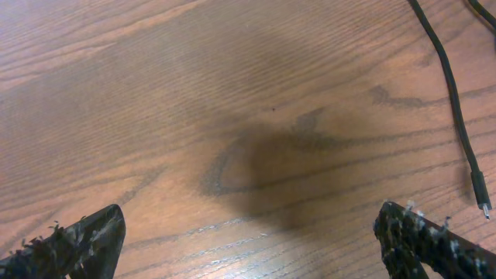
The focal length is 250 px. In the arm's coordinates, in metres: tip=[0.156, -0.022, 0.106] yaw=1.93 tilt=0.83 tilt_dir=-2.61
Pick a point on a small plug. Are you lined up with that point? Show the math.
Small plug: at (481, 193)
Spot straight below the gripper: (273, 236)
Offset right in the image ≈ 0.149 m
Offset up in the image ≈ 0.028 m
Image right, in the arm's axes = (cos(yaw), sin(yaw)) = (cos(1.93), sin(1.93)) = (-0.352, 0.936)
Image up, in the arm's axes = (-sin(yaw), cos(yaw)) = (-0.936, -0.352)
Move = offset right × image right + offset up × image up = 0.149 × (-0.352, 0.936) + 0.028 × (-0.936, -0.352) = (-0.079, 0.130) m
Target = tip + move = (0.156, -0.022) + (-0.079, 0.130) = (0.077, 0.108) m
Distance to move = √((-0.079)² + 0.130²) = 0.152 m
Lined up (within 0.02 m)? 0.152 ≥ 0.02, so no
